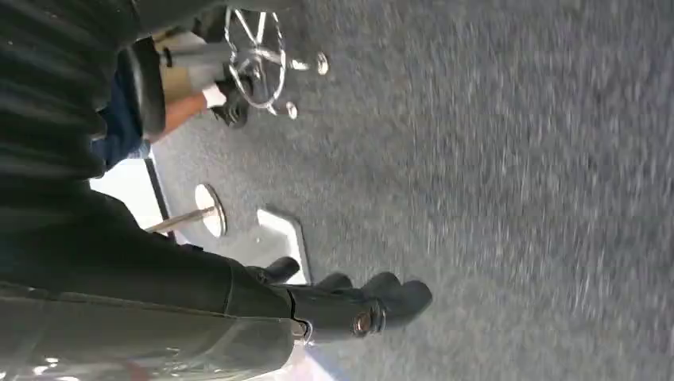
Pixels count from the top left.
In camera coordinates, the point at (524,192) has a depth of 55.6 cm.
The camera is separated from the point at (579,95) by 45.7 cm.
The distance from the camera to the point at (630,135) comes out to 43.5 cm.
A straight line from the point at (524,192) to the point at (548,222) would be 6.0 cm long.
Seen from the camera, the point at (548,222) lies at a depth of 54.5 cm.
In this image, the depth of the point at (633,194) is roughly 45.4 cm.
